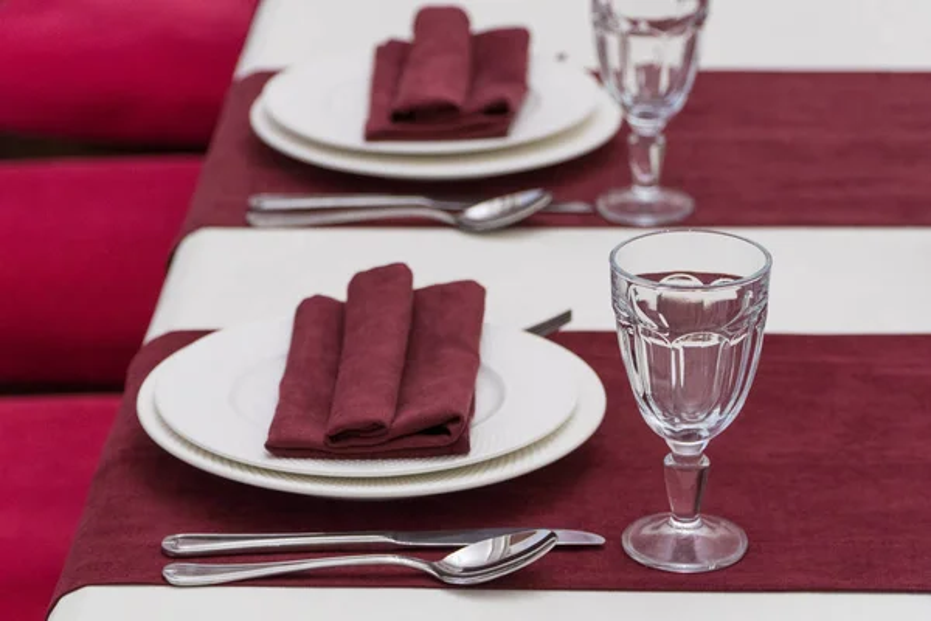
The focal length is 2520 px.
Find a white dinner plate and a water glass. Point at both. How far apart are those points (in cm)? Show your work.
White dinner plate: at (411, 483), depth ≈ 135.7 cm
Water glass: at (689, 373), depth ≈ 129.2 cm
Offset in the image plane ≈ 15.6 cm
Depth offset = 135.7 − 129.2 = 6.5 cm
Straight-line distance = √(offset in the image plane² + depth offset²) = √(15.6² + 6.5²) = 16.9 cm
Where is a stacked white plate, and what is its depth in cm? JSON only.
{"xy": [244, 402], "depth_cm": 145.2}
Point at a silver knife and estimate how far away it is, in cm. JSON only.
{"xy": [348, 541], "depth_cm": 133.1}
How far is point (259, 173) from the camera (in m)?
1.883
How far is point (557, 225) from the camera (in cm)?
177.3
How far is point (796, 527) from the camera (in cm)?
134.9
